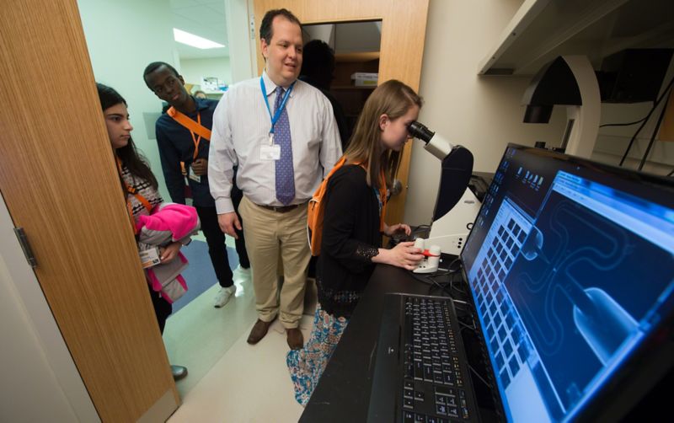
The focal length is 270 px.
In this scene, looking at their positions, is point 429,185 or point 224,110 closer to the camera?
point 224,110

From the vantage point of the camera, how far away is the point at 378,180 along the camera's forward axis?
1.03 meters

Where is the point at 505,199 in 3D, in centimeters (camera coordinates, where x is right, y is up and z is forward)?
(41, 3, 66)

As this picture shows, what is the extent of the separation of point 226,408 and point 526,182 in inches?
64.1

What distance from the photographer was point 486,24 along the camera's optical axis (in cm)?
166

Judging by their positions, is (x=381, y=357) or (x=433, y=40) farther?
(x=433, y=40)

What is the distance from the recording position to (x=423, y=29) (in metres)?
1.57

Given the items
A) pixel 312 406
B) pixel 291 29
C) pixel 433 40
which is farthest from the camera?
pixel 433 40

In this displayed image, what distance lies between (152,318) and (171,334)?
0.85 meters

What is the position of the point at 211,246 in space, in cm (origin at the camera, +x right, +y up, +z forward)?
(-96, -27, 208)

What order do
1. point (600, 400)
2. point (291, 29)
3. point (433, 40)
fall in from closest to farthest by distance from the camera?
point (600, 400), point (291, 29), point (433, 40)

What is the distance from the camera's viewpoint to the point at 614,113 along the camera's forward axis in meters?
1.03

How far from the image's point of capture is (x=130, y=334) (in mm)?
1067

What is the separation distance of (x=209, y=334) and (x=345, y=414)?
166 cm

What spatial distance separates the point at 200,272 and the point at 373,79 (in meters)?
2.23

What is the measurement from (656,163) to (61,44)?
1.80 meters

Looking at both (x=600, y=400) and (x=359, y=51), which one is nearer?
(x=600, y=400)

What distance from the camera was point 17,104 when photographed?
717mm

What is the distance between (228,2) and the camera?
76.6 inches

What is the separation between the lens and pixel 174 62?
114 inches

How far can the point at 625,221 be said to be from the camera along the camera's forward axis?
0.96ft

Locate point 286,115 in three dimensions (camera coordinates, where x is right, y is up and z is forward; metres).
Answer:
(-0.27, 0.51, 1.45)

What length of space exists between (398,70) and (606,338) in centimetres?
172
